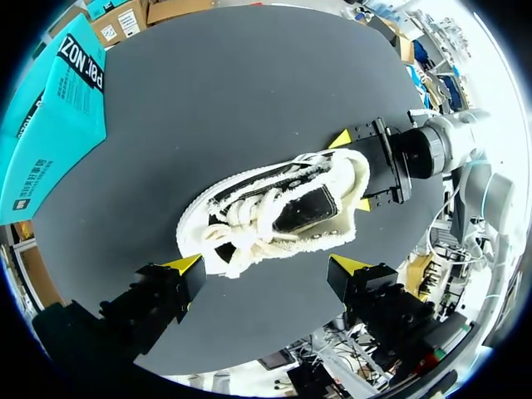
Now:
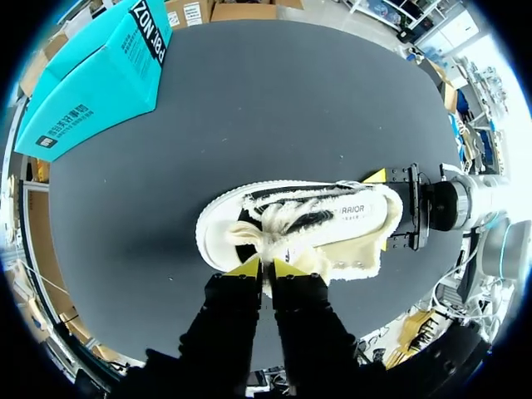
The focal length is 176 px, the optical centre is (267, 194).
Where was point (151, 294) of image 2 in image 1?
hidden
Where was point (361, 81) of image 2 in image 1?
[305, 49]
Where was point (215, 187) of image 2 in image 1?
[182, 197]
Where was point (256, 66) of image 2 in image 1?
[193, 63]
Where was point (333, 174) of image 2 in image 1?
[293, 149]
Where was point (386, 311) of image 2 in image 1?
hidden
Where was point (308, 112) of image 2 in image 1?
[255, 95]
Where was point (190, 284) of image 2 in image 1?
hidden
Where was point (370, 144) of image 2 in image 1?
[326, 111]
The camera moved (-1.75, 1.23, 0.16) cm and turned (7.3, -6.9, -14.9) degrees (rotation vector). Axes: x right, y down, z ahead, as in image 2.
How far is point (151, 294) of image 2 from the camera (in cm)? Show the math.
Same point in image 1: hidden, so can't triangulate
Depth: about 18.7 cm
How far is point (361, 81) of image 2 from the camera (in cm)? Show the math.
Same point in image 1: (305, 49)
Lens distortion: too large to triangulate
Depth: about 24.9 cm
